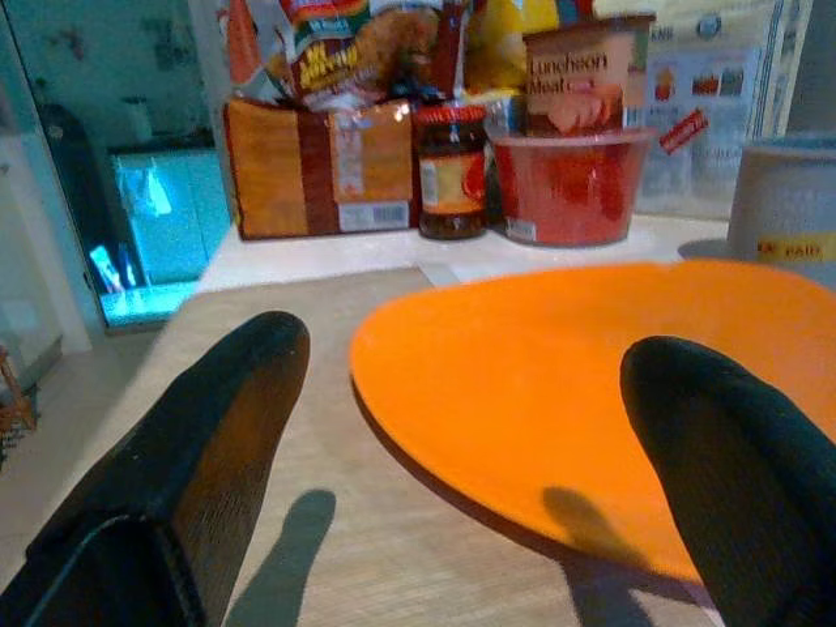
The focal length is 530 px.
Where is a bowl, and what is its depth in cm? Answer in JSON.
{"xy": [567, 188], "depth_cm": 40.1}
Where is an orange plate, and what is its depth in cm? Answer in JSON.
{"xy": [489, 379], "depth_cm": 22.7}
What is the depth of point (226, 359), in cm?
8.1
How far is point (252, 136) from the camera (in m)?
0.455
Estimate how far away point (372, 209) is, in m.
0.491
